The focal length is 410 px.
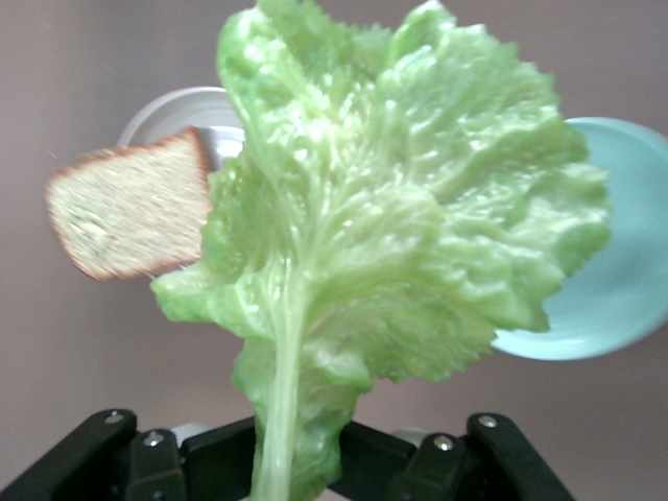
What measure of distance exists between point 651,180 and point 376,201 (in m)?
0.31

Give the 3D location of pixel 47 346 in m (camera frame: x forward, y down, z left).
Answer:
(0.459, 0.107, 0.332)

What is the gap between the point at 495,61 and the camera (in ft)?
0.32

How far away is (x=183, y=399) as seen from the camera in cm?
45.0

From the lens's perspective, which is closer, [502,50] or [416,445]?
[502,50]

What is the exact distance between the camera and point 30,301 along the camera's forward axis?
444 millimetres

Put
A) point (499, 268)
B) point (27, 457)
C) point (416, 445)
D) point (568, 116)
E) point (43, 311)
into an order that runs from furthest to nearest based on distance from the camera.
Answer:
1. point (27, 457)
2. point (43, 311)
3. point (568, 116)
4. point (416, 445)
5. point (499, 268)

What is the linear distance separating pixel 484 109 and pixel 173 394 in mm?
457

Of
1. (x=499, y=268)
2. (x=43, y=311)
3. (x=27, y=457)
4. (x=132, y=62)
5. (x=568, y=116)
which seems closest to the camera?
(x=499, y=268)

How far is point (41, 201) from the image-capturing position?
40.6 cm

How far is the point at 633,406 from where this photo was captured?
0.37 meters

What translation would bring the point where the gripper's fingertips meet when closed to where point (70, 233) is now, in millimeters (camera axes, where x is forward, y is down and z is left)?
(163, -75, 207)

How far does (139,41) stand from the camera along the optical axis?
34.6 centimetres

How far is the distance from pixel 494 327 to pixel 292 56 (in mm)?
85

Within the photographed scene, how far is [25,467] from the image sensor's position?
523 millimetres

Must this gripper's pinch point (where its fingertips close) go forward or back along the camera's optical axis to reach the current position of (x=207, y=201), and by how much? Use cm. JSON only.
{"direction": "forward", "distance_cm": 16.2}

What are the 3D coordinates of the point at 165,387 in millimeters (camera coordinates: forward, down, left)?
(449, 152, 192)

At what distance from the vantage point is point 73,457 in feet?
0.30

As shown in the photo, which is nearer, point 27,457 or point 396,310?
point 396,310

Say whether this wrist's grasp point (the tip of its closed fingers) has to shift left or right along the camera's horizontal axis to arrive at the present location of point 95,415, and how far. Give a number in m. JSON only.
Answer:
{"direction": "left", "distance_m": 0.052}

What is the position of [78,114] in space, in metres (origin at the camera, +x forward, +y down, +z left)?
(0.373, -0.129, 0.241)

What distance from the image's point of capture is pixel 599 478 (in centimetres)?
39.8

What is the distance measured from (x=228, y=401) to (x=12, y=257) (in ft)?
0.92

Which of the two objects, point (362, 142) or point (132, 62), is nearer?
point (362, 142)

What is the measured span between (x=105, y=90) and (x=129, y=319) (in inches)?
9.06

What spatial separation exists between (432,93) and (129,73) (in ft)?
1.15

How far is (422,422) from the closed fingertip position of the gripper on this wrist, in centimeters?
29.0
